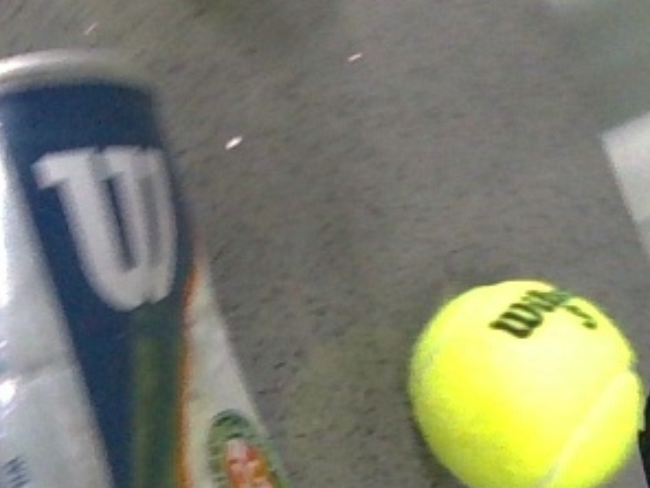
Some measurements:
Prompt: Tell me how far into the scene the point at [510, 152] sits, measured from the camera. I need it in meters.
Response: About 0.394 meters.

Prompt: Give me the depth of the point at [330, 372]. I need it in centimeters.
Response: About 28.3 centimeters.

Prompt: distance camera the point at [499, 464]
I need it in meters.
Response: About 0.271 meters.

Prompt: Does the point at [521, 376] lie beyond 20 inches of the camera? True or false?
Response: False.

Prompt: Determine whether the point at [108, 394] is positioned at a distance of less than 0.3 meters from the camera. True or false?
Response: True.

